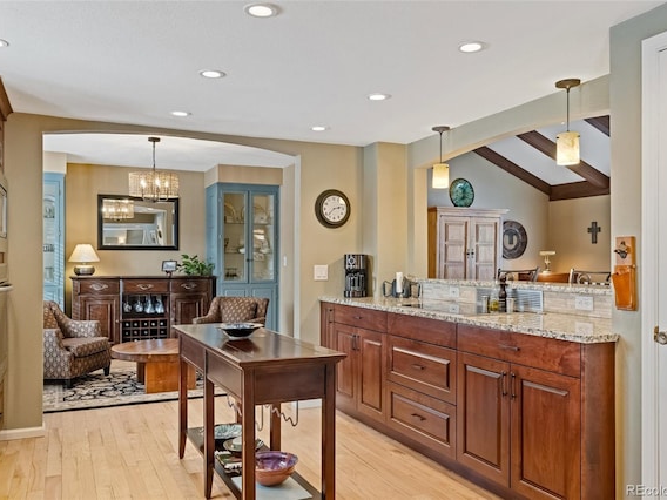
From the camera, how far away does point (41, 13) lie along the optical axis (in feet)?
8.26

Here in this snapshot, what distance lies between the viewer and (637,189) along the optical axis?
2.66 metres

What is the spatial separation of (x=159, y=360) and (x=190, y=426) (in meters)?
1.14

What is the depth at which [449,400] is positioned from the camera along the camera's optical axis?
3575 millimetres

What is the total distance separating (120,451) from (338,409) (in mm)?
1830

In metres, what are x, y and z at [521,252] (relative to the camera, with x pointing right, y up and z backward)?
(2.91, -0.05, -9.26)

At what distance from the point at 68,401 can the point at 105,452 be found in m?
1.50

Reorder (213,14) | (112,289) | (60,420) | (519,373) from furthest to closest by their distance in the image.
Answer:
1. (112,289)
2. (60,420)
3. (519,373)
4. (213,14)

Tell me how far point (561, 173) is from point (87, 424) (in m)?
7.40

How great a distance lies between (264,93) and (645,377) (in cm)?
262

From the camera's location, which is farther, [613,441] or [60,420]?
[60,420]

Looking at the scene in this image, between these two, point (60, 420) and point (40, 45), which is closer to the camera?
point (40, 45)

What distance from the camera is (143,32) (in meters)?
2.73

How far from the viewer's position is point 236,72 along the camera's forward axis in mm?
3328

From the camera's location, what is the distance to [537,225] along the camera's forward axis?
31.1ft

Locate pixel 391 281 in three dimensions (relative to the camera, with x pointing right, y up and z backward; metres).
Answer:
(0.51, -0.27, -5.23)

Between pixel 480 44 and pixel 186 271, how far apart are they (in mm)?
5916

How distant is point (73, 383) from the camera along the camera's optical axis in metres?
5.76

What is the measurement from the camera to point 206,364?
3.15m

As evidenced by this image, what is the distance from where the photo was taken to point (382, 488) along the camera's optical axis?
3328 mm

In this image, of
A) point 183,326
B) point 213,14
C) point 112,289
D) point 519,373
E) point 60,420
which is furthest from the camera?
point 112,289

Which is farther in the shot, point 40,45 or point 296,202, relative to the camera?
point 296,202

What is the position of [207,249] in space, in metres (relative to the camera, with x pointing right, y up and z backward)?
(-1.78, 0.01, -8.39)
